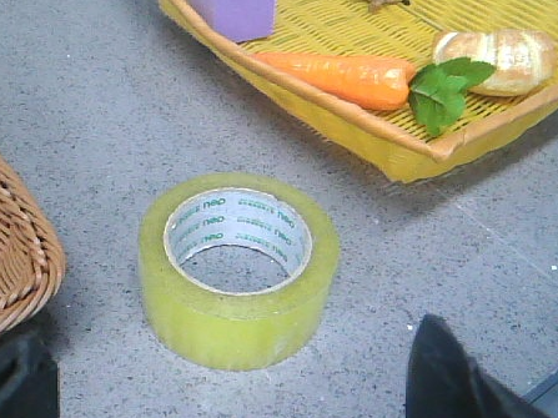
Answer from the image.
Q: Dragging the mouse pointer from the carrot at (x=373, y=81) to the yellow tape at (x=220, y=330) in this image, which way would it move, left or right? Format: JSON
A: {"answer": "left"}
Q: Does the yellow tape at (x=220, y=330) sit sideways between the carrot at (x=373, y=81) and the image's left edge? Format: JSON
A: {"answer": "yes"}
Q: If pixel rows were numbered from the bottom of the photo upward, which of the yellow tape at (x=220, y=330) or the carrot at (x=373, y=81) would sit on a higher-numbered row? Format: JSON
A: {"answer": "the carrot"}
